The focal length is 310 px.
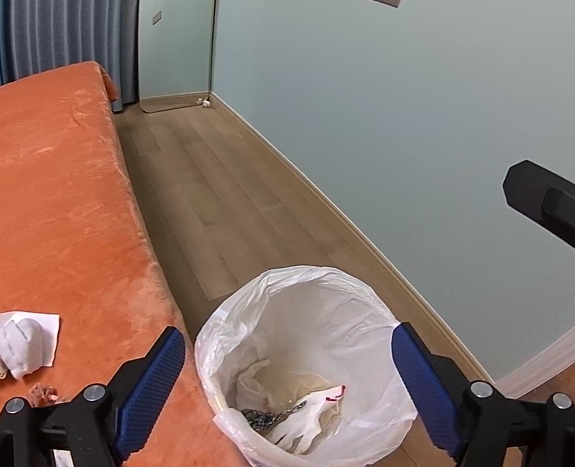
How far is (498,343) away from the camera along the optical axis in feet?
2.58

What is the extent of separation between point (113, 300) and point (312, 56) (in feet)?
3.79

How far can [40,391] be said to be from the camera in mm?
225

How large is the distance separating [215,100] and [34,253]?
5.888 ft

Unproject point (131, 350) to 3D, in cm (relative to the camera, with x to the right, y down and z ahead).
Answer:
(-18.0, 13.4, 31.0)

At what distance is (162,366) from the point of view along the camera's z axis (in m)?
0.09

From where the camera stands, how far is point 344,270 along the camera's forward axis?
1138 mm

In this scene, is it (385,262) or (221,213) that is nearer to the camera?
(385,262)

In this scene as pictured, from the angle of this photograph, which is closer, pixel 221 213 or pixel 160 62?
pixel 221 213

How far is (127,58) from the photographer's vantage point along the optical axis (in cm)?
150.1

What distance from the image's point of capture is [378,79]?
0.91m

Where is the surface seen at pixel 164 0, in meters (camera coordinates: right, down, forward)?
(-0.741, -1.415, 1.392)

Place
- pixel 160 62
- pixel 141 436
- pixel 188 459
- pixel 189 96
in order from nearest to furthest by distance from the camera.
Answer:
pixel 141 436 < pixel 188 459 < pixel 160 62 < pixel 189 96

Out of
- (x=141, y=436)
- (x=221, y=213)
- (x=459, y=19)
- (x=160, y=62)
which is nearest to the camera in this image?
(x=141, y=436)

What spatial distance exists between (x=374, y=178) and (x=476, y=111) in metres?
0.45

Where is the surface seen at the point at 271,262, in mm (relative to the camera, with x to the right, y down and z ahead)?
(-58, 101, 1097)

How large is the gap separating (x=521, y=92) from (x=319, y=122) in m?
0.80

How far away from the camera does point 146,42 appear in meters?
1.51

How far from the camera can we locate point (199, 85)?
1916mm

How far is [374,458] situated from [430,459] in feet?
2.26

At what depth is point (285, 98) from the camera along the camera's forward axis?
4.399 feet

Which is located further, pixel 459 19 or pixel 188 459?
pixel 459 19

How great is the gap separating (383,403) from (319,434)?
149 millimetres
